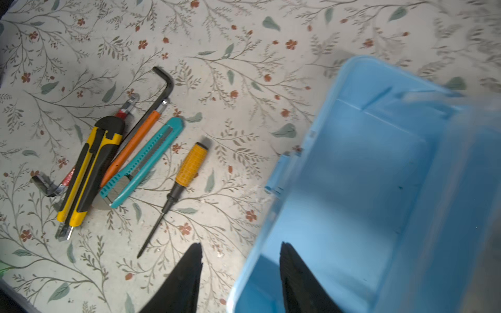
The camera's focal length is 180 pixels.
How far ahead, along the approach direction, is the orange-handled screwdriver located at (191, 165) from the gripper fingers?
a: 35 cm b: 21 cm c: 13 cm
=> c
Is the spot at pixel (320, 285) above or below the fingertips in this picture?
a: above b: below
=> b
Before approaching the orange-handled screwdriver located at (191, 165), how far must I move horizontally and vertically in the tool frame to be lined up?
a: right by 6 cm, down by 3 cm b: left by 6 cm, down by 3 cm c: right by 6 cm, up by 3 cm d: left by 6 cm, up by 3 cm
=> b
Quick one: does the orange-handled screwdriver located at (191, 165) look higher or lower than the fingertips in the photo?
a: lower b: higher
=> b
